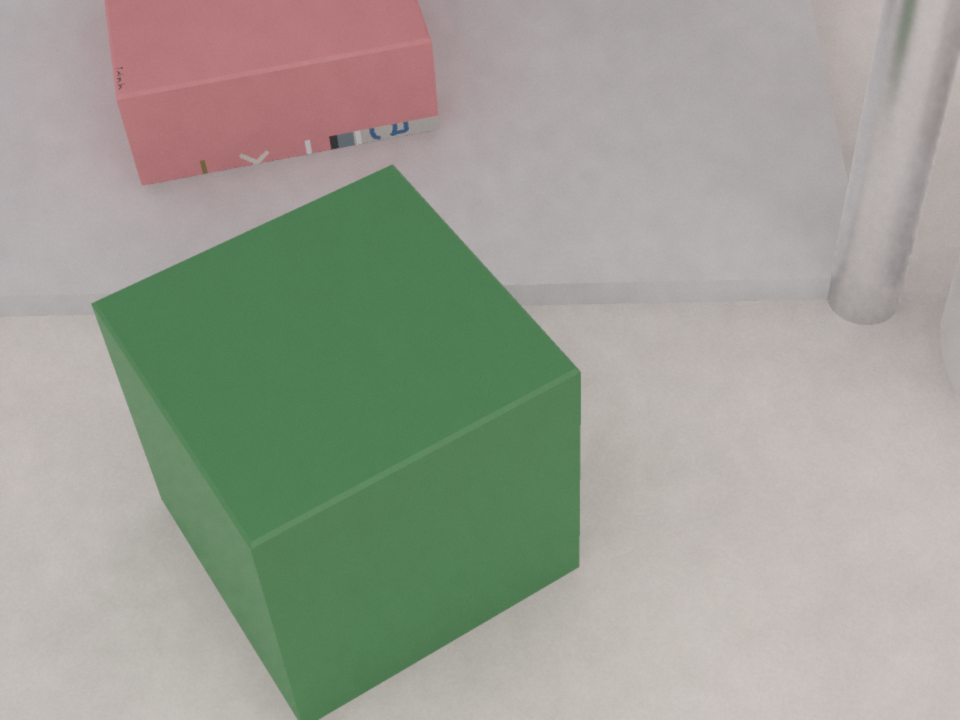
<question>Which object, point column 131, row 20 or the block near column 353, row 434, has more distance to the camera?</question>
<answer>Point column 131, row 20.</answer>
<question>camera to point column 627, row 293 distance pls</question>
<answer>13.7 inches.</answer>
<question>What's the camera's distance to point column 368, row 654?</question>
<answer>11.0 inches.</answer>
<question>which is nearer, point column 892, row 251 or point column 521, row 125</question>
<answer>Point column 892, row 251.</answer>
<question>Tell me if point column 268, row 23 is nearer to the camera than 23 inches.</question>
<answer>Yes.</answer>
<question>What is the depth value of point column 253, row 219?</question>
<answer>14.3 inches.</answer>
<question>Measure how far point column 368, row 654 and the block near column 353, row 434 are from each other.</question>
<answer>2.0 inches.</answer>
